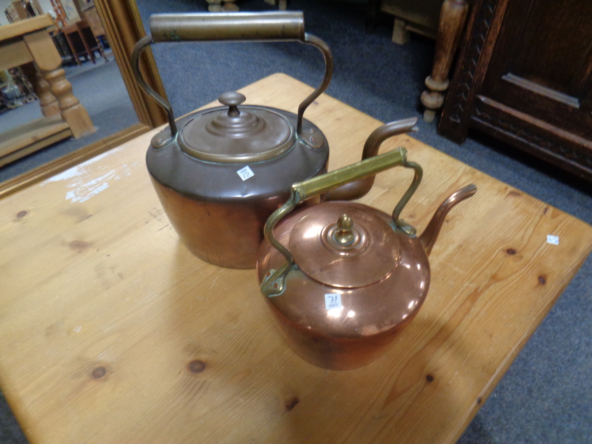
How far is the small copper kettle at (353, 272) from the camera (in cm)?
46.1
